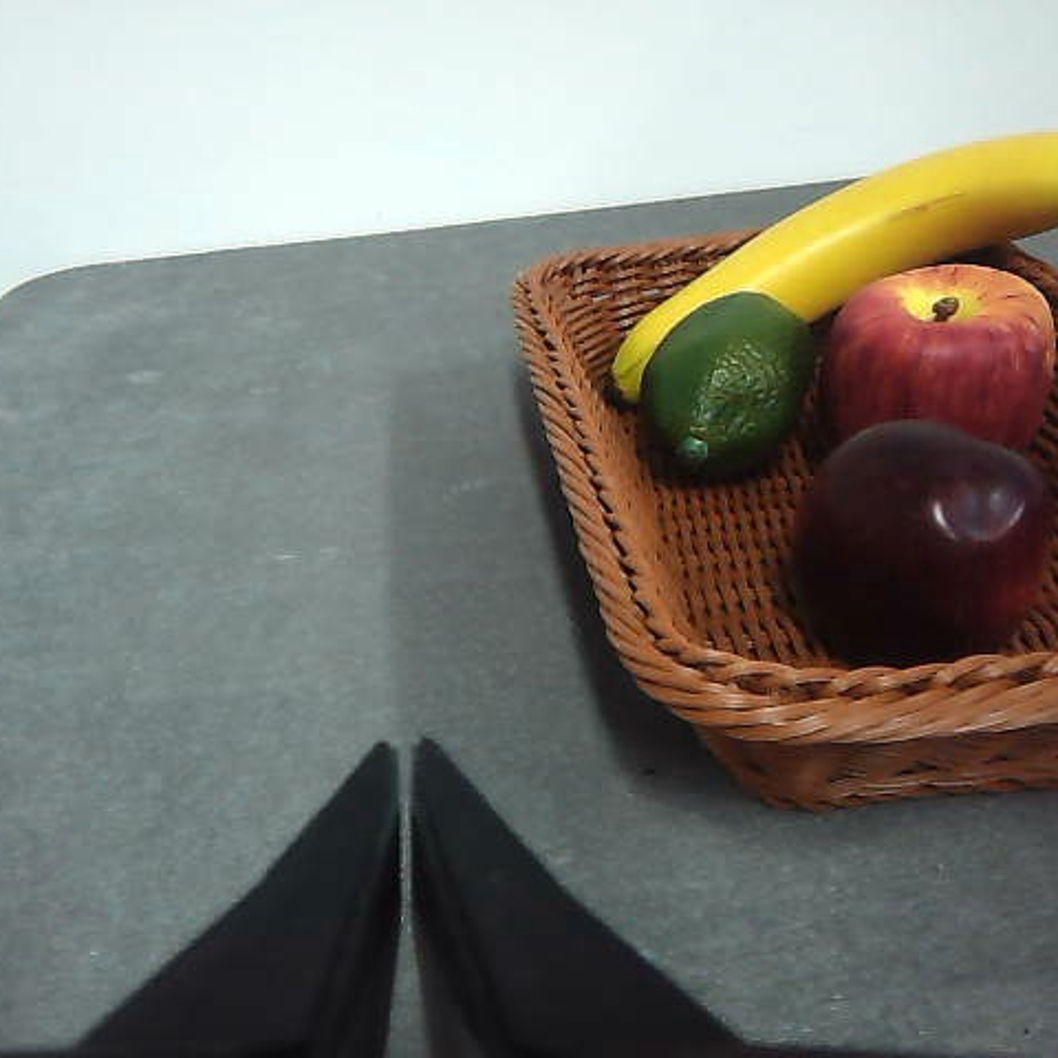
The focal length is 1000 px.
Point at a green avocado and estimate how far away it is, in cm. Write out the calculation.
Position in the image: (724, 378)
Opposite edges: (664, 343), (790, 427)
Size in pixels = √((790 - 664)² + (427 - 343)²) = 151 px
True size ≈ 5.3 cm
Distance from the camera = focal length · true size / size in pixels = 1000 · 5.3 / 151 = 35.1 cm
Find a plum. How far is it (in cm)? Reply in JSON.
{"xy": [924, 536], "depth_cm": 24.4}
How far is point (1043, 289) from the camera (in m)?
0.359
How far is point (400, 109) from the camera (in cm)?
66.1
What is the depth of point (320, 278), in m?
0.648
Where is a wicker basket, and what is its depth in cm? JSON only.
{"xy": [631, 549], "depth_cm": 25.3}
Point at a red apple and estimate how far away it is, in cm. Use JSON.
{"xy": [937, 355], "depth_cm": 30.4}
